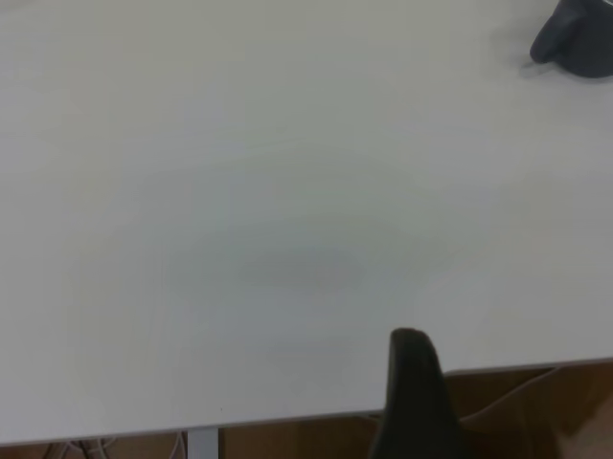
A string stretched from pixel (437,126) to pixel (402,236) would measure 0.122 meters.
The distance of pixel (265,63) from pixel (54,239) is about 0.266 meters.
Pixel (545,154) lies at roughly 0.552 meters from the camera.
